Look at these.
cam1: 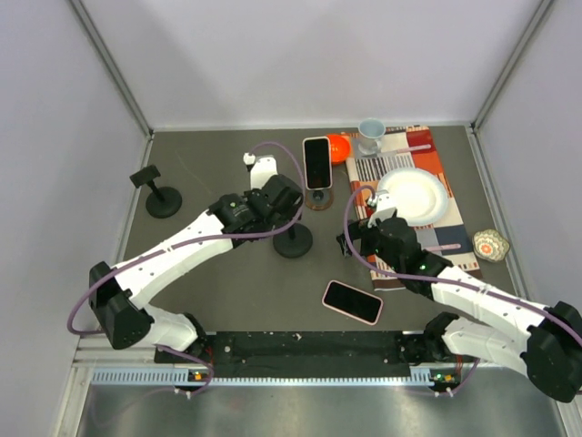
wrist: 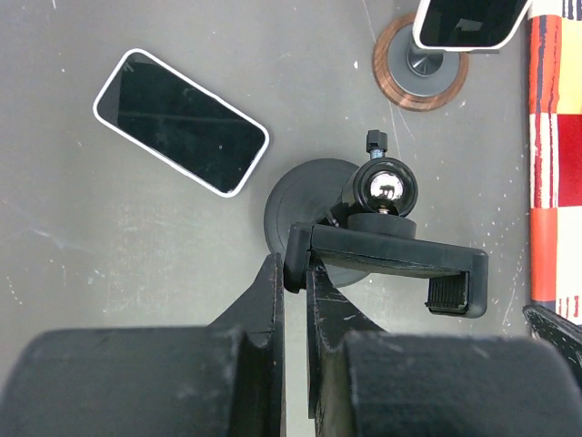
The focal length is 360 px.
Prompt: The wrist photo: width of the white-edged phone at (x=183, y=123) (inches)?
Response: 2.8 inches

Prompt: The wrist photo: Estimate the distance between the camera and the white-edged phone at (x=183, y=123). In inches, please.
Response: 12.7 inches

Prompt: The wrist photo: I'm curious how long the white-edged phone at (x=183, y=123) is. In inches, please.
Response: 5.8 inches

